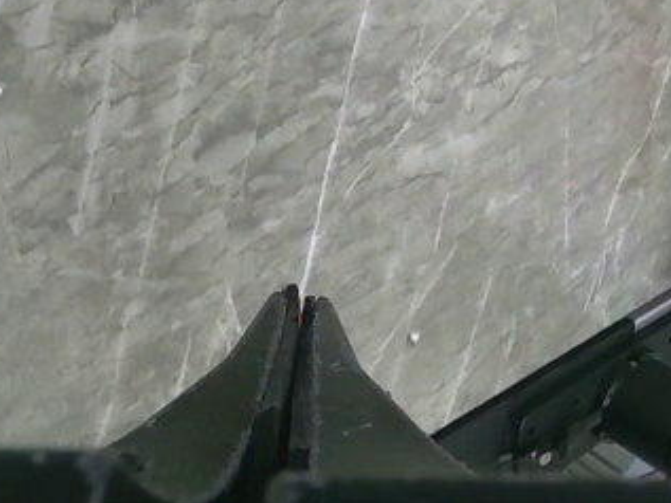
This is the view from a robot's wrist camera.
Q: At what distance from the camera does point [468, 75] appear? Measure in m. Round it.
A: 0.38
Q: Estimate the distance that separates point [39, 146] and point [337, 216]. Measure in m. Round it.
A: 0.14
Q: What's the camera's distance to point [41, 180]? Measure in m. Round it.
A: 0.28
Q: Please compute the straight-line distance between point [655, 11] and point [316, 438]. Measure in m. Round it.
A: 0.43
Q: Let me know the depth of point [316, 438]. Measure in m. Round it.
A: 0.08
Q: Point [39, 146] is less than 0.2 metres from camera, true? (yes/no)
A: No
